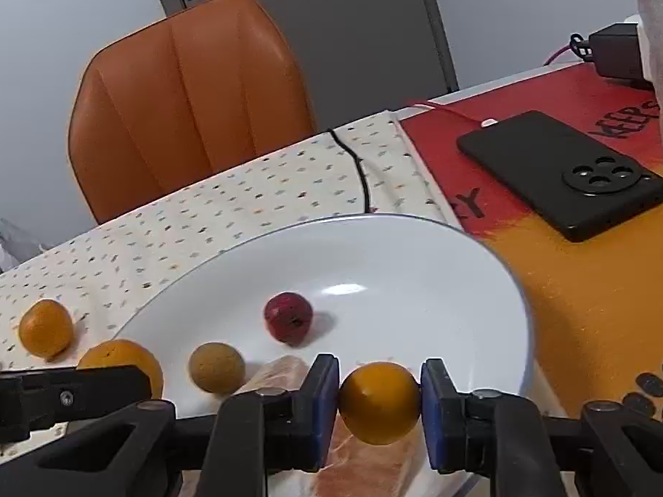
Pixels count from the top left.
[request] If the image were flipped top to bottom before planning, on which side, left or right, would the small orange fruit at 112,351 appear?
[reply] left
[request] If something is placed just right of the tan round fruit at 216,368 in the picture, is it on the side of the tan round fruit at 216,368 that faces the small orange fruit at 112,351?
[reply] no
[request] If the tan round fruit at 216,368 gets towed away from the middle of the image, which side goes last, right or left?
[reply] right
